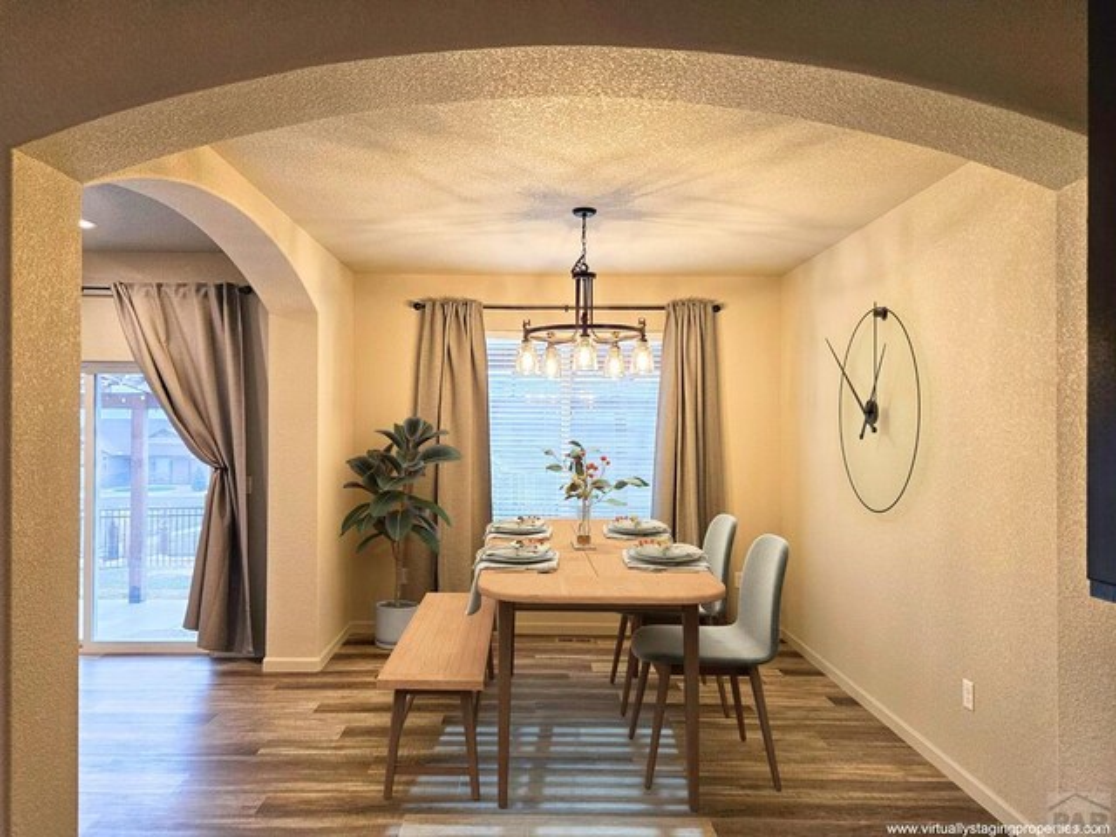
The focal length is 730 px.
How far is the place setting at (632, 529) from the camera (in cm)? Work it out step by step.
Endpoints: (604, 529), (669, 529)
True span ≈ 33.2 cm
Span in pixels = 669 − 604 = 65 px
Depth = focal length × true span / span in pixels = 730 × 33.2 / 65 = 372.9 cm
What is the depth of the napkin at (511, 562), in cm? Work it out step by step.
Endpoints: (466, 605), (557, 555)
True span ≈ 42.3 cm
Span in pixels = √((557 − 466)² + (605 − 555)²) = 104 px
Depth = focal length × true span / span in pixels = 730 × 42.3 / 104 = 296.9 cm
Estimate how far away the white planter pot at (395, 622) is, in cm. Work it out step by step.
Endpoints: (389, 600), (389, 649)
True span ≈ 30.6 cm
Span in pixels = 649 − 600 = 49 px
Depth = focal length × true span / span in pixels = 730 × 30.6 / 49 = 455.9 cm
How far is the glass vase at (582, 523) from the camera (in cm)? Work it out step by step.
Endpoints: (585, 497), (582, 548)
True span ≈ 24.9 cm
Span in pixels = √((585 − 582)² + (548 − 497)²) = 51 px
Depth = focal length × true span / span in pixels = 730 × 24.9 / 51 = 356.4 cm
